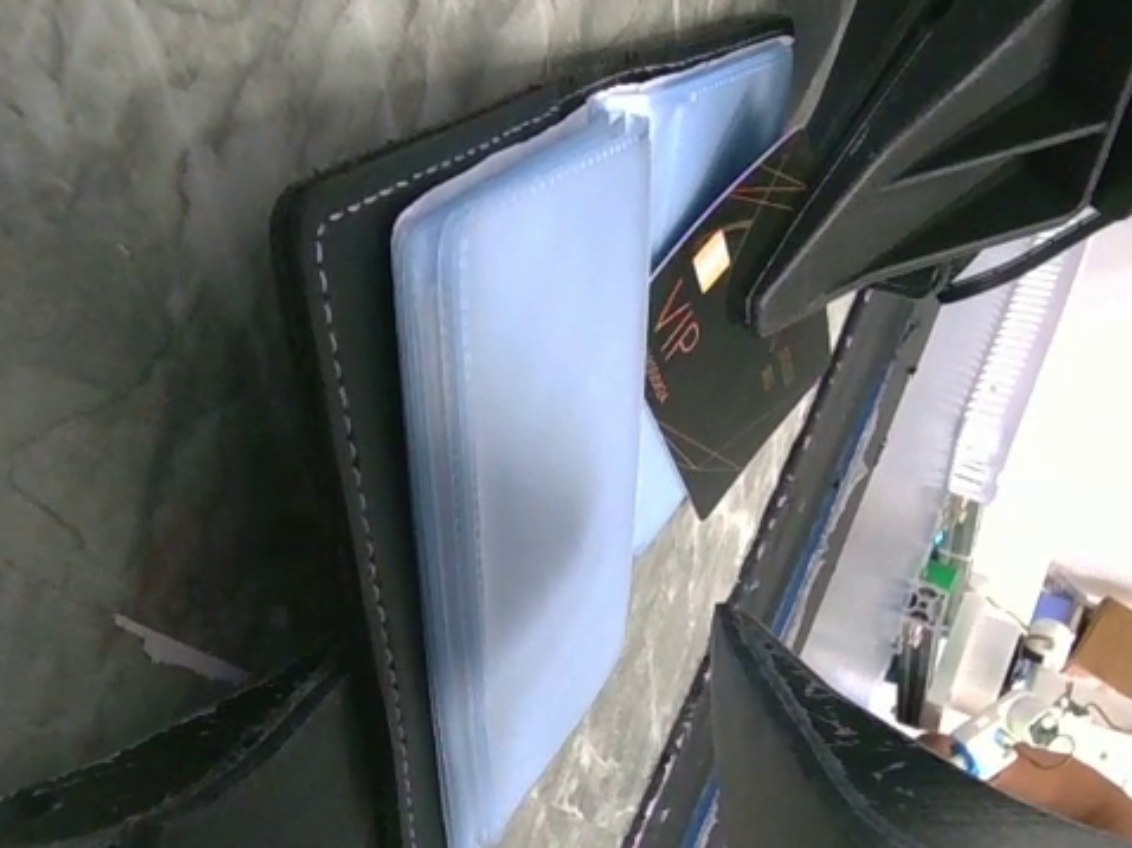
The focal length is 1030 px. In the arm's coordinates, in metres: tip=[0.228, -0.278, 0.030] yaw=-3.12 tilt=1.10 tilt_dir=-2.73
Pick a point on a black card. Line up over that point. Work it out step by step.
Black card: at (732, 380)
Spot straight below the gripper: (530, 615)
Error right in the image ≈ 0.093 m
Error up in the image ≈ 0.000 m
Image right, in the arm's axes = (cos(yaw), sin(yaw)) = (cos(-3.12), sin(-3.12)) = (-1.000, -0.022)
Image up, in the arm's axes = (-sin(yaw), cos(yaw)) = (0.022, -1.000)
Move = error right × image right + error up × image up = 0.093 × (-1.000, -0.022) + 0.000 × (0.022, -1.000) = (-0.093, -0.002) m
Target = tip + move = (0.228, -0.278) + (-0.093, -0.002) = (0.135, -0.280) m
Distance to move = √((-0.093)² + (-0.002)²) = 0.093 m
Lined up before moving (within 0.02 m)? 0.093 ≥ 0.02, so no
